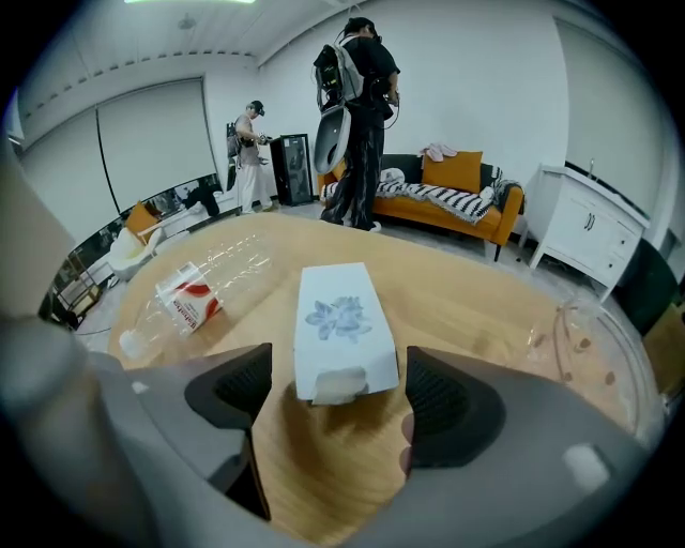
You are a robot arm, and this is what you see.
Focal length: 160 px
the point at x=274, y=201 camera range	2.871 m.
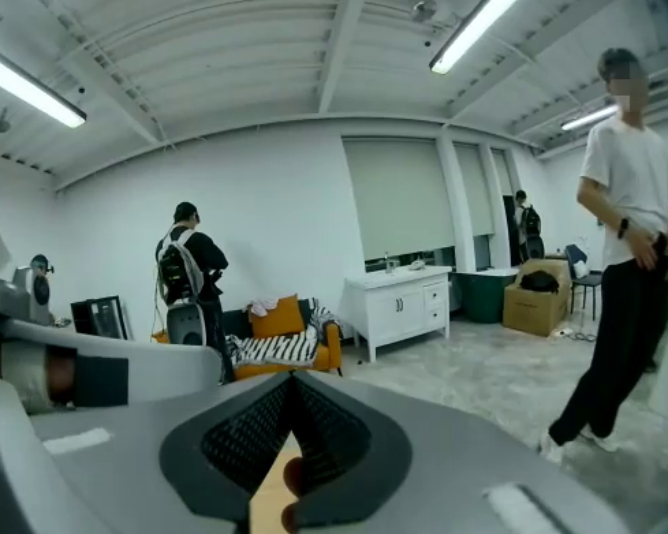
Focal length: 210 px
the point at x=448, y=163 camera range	2.778 m.
